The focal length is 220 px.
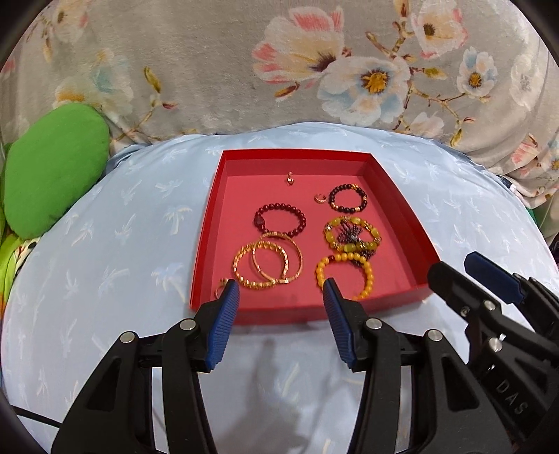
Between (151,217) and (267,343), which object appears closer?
(267,343)

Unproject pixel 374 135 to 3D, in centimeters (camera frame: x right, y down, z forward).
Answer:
(21.5, -20.8, 42.5)

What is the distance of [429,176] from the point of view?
0.353 m

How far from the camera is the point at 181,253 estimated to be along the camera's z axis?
9.01 inches

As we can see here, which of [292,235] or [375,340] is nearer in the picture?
[375,340]

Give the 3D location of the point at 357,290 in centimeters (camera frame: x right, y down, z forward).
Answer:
(8.2, 6.8, 21.0)

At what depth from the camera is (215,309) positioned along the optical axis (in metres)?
0.087

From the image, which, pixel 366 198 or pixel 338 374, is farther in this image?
pixel 366 198

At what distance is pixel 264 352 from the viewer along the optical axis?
0.543 feet

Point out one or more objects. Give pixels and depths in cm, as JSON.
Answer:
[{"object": "red tray", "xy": [402, 224], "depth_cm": 24.9}]

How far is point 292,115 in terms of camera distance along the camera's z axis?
0.443 meters

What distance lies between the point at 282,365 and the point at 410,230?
21.0 centimetres

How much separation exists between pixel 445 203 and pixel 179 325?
0.446 meters

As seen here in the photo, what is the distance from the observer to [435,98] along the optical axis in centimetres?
36.2

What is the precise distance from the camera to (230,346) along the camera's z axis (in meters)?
0.167

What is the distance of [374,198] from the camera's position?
31.4cm

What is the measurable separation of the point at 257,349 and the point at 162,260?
0.145 metres

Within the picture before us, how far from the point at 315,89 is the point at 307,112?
0.211ft
